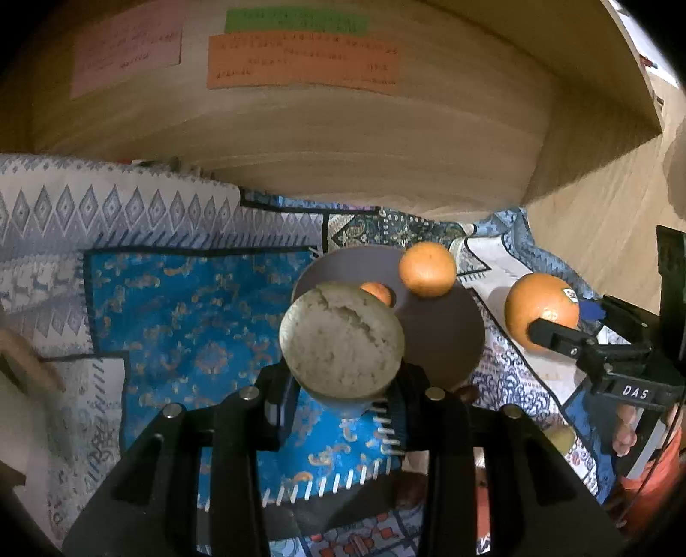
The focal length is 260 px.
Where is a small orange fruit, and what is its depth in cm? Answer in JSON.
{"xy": [427, 268], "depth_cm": 25.7}
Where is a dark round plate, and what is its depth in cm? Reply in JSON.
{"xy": [444, 329], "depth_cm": 25.2}
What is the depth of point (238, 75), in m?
0.188
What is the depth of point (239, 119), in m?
0.222
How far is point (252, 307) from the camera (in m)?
0.246
